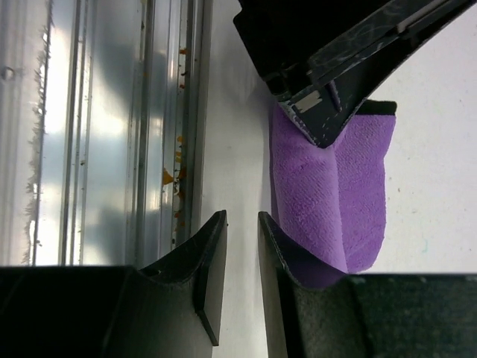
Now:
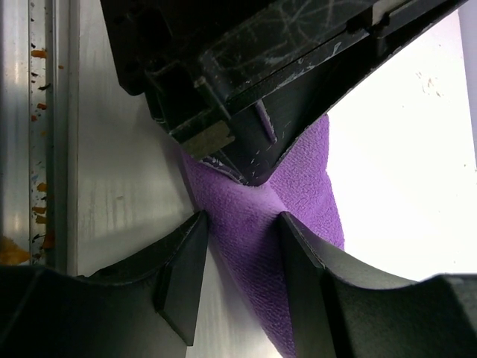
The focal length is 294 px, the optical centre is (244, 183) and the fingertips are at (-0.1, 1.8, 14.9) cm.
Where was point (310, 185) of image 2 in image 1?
[365, 165]
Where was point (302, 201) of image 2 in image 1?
[355, 176]
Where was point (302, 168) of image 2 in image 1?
[362, 150]
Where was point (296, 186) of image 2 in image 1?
[352, 163]
